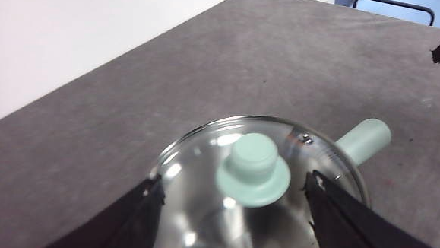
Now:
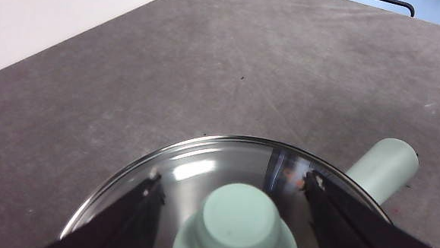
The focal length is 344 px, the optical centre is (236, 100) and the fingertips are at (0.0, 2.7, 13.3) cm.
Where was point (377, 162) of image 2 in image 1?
[357, 134]
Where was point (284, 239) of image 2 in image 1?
[280, 162]
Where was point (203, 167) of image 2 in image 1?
[234, 137]
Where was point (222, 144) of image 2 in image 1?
[246, 121]
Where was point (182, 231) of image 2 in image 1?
[223, 163]
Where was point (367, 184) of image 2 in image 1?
[348, 150]
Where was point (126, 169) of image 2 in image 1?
[187, 135]
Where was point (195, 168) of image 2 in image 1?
[229, 138]
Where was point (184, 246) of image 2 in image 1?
[224, 169]
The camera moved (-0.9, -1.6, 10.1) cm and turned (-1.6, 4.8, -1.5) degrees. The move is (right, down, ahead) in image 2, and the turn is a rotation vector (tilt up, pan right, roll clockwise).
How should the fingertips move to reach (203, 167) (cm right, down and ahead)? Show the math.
Match in image 1: (234, 137)
Lens distortion: small
Corrected for the turn = (234, 137) rotated by (1.6, -4.8, 1.5) degrees = (204, 127)
Shift in y = 127 − 167 = -40 px
Pixels from centre = 127 − 100 = 27 px
Depth = (focal length × move down − pixels from centre × move ahead) / shift = (344 × (-1.6) − 27 × 10.1) / (-40) = (-550.4 − 272.7) / (-40) = -823.1 / (-40) = 20.6 cm
Right of the camera = (x − centre x) × depth / focal length = (203 − 236) × 20.6 / 344 = -2.0 cm
Down from the camera = (y − centre y) × depth / focal length = (167 − 100) × 20.6 / 344 = 4.0 cm
From the fingertips = (right, down, depth) − fingertips = (-2.0, 4.0, 20.6) − (0.0, 2.7, 13.3) = (-2.0, 1.3, 7.3) cm
Would the fingertips close on that exact spot? no
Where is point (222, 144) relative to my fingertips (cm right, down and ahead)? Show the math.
Match in image 1: (246, 121)
Lens distortion: small
Corrected for the turn = (246, 121) rotated by (1.6, -4.8, 1.5) degrees = (217, 111)
Shift in y = 111 − 144 = -33 px
Pixels from centre = 111 − 100 = 11 px
Depth = (focal length × move down − pixels from centre × move ahead) / shift = (344 × (-1.6) − 11 × 10.1) / (-33) = (-550.4 − 111.1) / (-33) = -661.5 / (-33) = 20.0 cm
Right of the camera = (x − centre x) × depth / focal length = (222 − 236) × 20.0 / 344 = -0.8 cm
Down from the camera = (y − centre y) × depth / focal length = (144 − 100) × 20.0 / 344 = 2.6 cm
From the fingertips = (right, down, depth) − fingertips = (-0.8, 2.6, 20.0) − (0.0, 2.7, 13.3) = (-0.8, -0.1, 6.7) cm
Would the fingertips close on that exact spot? no
